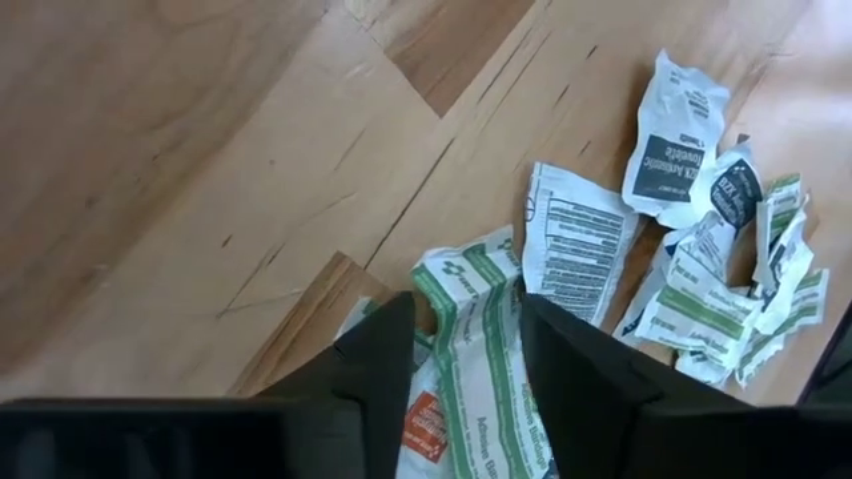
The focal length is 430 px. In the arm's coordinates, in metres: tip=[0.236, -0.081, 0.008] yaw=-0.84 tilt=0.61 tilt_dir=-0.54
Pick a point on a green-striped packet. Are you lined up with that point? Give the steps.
Green-striped packet: pixel (481, 359)
Going straight down, the gripper lands at: (459, 313)
Error right in the picture ≈ 0.010 m
Error up in the picture ≈ -0.017 m
Picture right, in the arm's axes = (cos(yaw), sin(yaw)) = (cos(-0.84), sin(-0.84)) = (0.667, -0.745)
Picture up, in the arm's axes = (-sin(yaw), cos(yaw)) = (0.745, 0.667)
Move = error right * picture right + error up * picture up = 0.010 * (0.667, -0.745) + (-0.017) * (0.745, 0.667) = (-0.006, -0.019) m
Target = tip + move = (0.236, -0.081) + (-0.006, -0.019) = (0.230, -0.100) m
Distance to move = sqrt((-0.006)^2 + (-0.019)^2) = 0.01992 m
Lined up (within 0.02 m)? 0.01992 < 0.02, so yes
